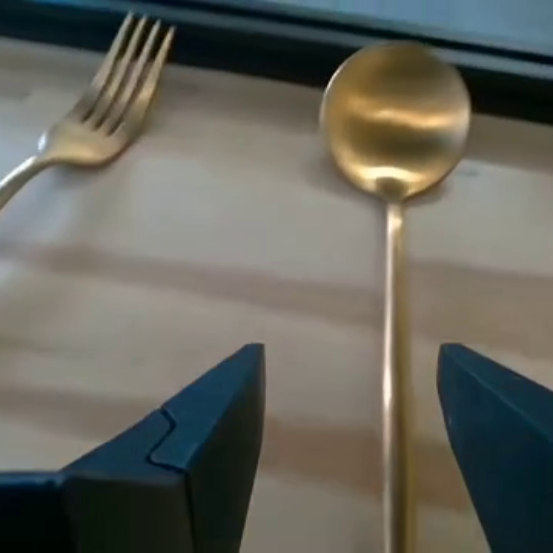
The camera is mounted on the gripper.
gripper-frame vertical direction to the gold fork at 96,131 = Up
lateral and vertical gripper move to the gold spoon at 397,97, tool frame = Right by 1.7 cm, up by 5.4 cm
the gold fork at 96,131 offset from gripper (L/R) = Left by 8.7 cm
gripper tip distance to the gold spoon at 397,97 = 9.8 cm
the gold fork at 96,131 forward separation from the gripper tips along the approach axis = 8.5 cm
